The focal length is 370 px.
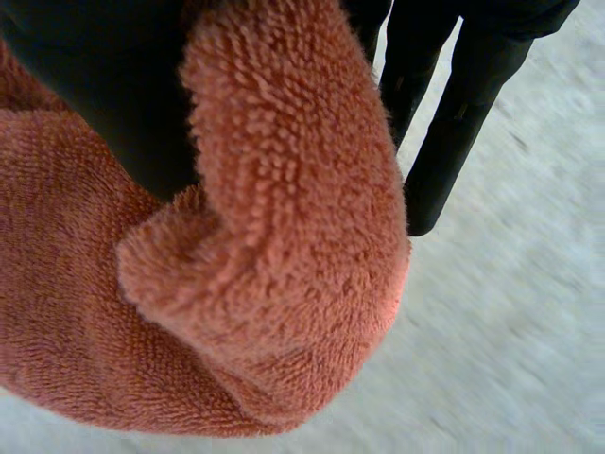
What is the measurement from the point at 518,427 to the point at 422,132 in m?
0.434

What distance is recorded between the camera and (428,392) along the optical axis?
0.490m

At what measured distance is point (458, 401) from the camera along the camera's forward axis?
19.26 inches

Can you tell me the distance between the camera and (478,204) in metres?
0.563

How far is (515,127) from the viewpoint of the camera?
0.603 m

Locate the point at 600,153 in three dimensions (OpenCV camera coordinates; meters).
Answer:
(0.491, -0.114, 0.600)

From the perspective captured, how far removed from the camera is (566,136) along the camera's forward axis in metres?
0.605

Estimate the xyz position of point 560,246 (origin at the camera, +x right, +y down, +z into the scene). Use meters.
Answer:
(0.392, 0.034, 0.554)

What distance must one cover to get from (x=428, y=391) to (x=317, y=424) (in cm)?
15.4

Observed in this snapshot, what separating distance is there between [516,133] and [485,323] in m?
0.310

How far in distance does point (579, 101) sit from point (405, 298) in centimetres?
46.3

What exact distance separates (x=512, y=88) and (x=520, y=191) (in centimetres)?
18.5

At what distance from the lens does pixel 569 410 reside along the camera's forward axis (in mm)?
495

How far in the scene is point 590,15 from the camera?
0.675m

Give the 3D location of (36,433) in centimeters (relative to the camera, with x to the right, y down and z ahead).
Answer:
(-31.7, 25.3, 44.6)

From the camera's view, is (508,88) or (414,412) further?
(508,88)

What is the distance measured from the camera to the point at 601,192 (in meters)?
0.582

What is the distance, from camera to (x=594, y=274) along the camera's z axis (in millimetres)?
546

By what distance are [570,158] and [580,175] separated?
0.103 feet
